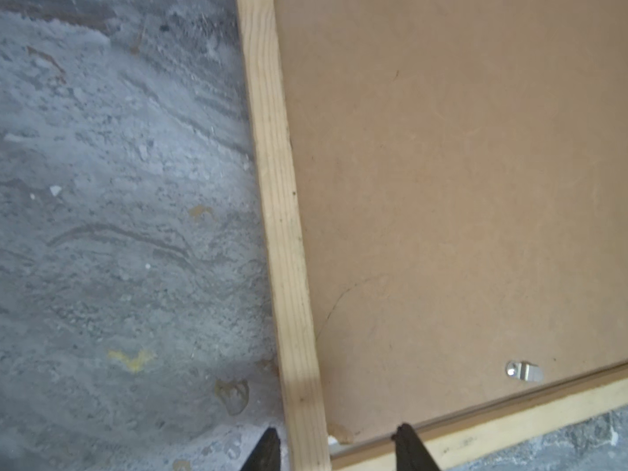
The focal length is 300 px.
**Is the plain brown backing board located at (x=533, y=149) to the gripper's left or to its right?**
right

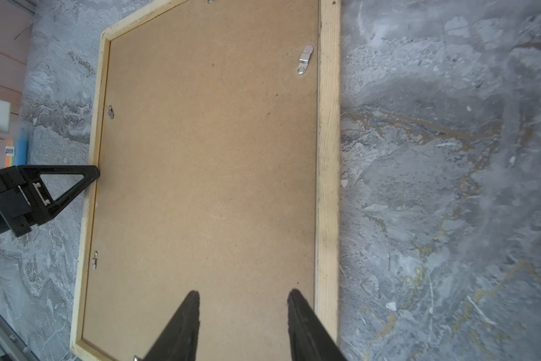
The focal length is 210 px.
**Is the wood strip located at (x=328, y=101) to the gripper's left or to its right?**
right

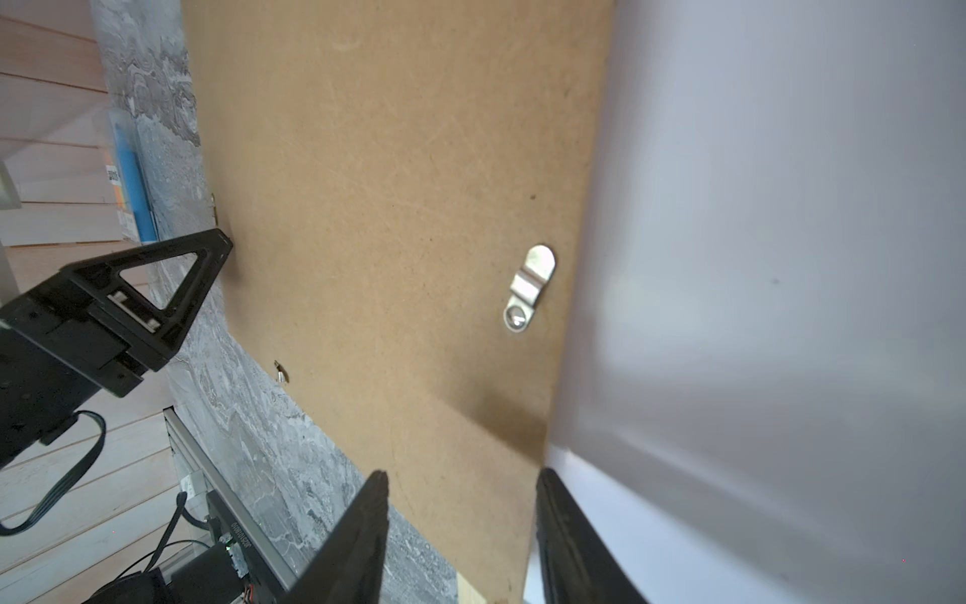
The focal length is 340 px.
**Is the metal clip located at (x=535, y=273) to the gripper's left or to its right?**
right

